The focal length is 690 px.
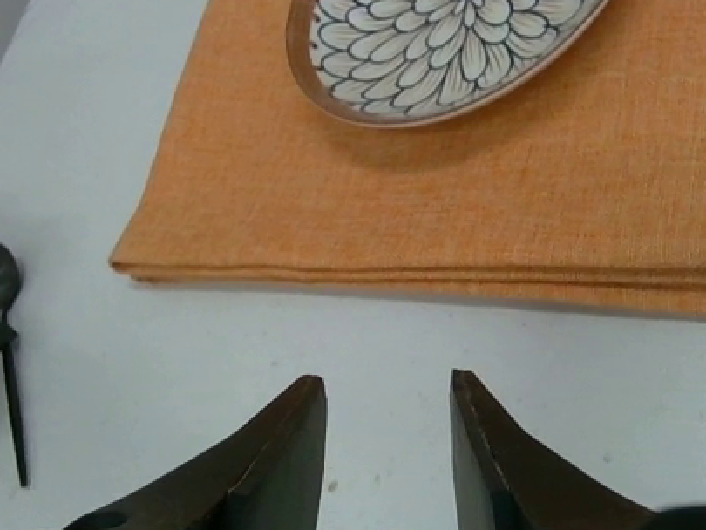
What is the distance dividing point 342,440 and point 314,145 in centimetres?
17.4

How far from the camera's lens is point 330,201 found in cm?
38.0

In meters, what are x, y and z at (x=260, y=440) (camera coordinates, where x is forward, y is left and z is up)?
(0.104, 0.014, -0.026)

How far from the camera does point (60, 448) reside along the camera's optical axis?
0.443 meters

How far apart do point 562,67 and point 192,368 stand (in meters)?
0.260

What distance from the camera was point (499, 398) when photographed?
292 millimetres

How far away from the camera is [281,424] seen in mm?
111

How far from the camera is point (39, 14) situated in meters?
0.736

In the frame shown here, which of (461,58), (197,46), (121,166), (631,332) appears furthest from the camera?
(121,166)

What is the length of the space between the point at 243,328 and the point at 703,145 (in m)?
0.253

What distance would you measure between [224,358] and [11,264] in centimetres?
24.1

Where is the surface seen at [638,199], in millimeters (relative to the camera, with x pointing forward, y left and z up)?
(274, -117, 27)

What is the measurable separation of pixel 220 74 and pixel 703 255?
1.123 ft

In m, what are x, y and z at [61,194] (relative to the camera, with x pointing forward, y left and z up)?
(0.567, 0.229, 0.055)

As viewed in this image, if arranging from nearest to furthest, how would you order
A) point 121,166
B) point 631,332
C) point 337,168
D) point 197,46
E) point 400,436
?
point 631,332 < point 400,436 < point 337,168 < point 197,46 < point 121,166

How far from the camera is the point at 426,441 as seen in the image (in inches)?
11.92

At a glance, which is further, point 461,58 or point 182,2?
point 182,2

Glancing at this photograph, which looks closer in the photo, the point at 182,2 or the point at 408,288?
the point at 408,288

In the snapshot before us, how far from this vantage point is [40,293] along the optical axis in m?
0.527

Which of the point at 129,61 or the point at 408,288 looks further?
the point at 129,61

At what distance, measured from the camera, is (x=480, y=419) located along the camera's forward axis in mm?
110

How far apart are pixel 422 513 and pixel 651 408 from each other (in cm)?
10.6

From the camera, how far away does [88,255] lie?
512 mm
